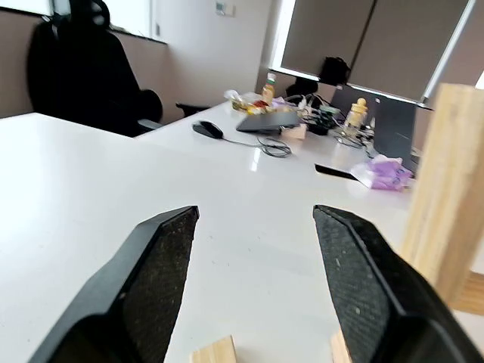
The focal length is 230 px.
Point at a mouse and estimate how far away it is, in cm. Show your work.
Position in the image: (204, 128)
Edge pixels: (193, 124), (223, 133)
Size in pixels = sqrt((223 - 193)**2 + (133 - 124)**2) = 31 px
Actual size ~ 9.4 cm
Distance = focal length * actual size / size in pixels = 230 * 9.4 / 31 = 69.7 cm
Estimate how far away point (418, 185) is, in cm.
13.4
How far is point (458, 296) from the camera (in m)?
0.125
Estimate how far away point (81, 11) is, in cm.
95.6
